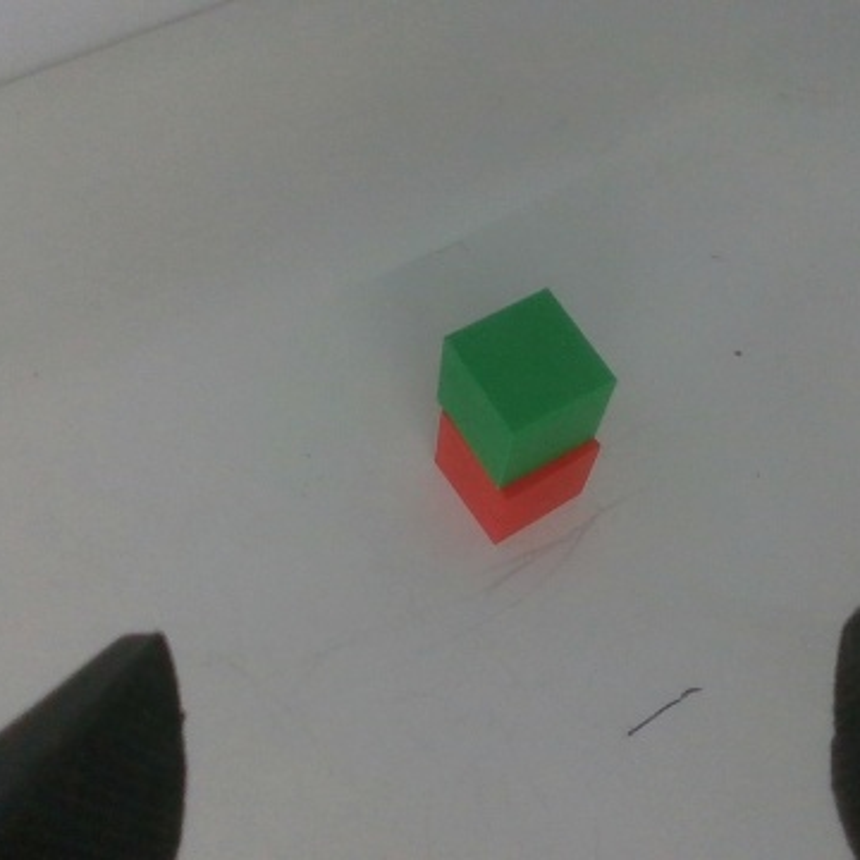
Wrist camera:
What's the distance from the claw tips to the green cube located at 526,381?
29.4cm
